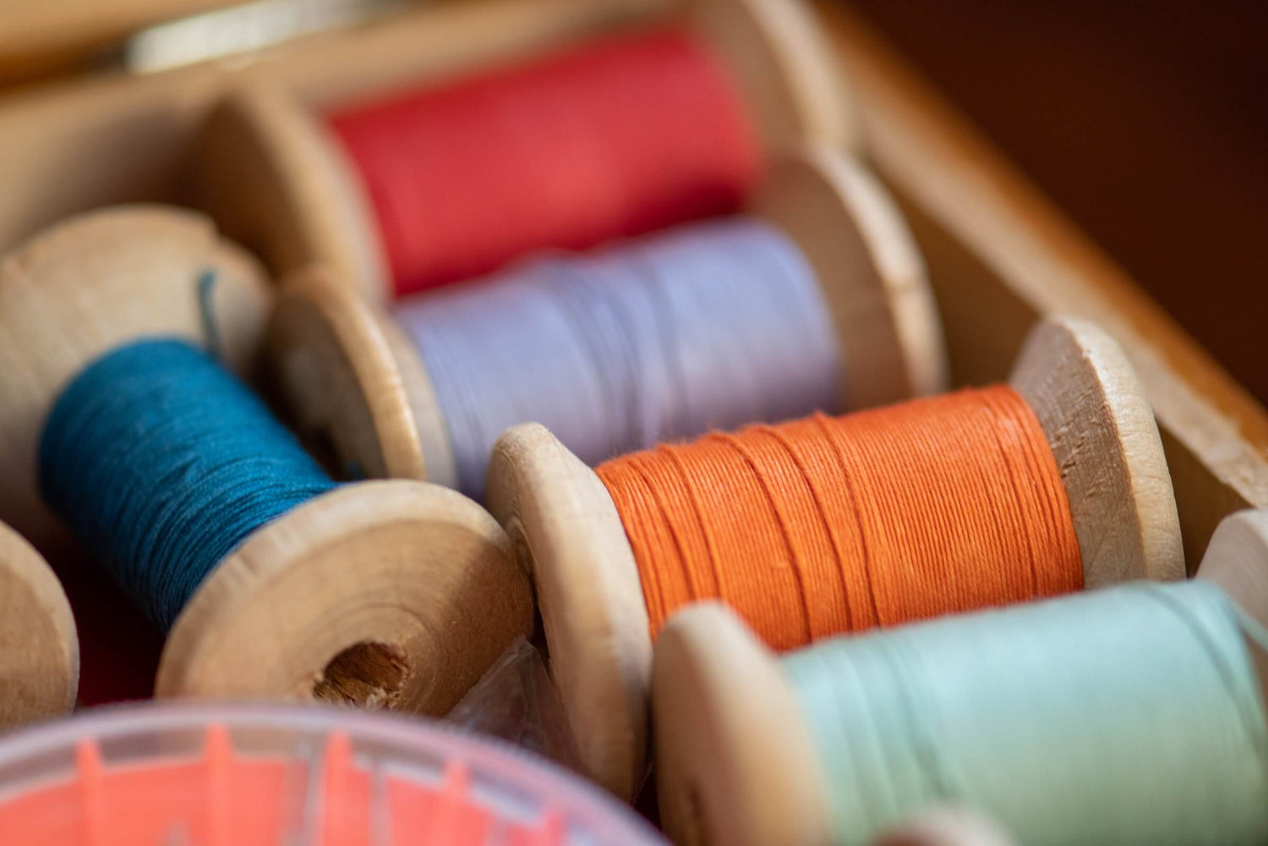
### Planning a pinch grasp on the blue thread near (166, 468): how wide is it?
1.6 centimeters

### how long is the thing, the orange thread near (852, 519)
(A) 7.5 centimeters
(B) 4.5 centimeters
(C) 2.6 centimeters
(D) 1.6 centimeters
C

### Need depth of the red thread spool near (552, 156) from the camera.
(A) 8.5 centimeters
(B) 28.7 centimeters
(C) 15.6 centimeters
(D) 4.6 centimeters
C

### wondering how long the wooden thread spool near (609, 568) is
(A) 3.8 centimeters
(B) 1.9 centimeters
A

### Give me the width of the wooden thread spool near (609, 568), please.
2.2 centimeters

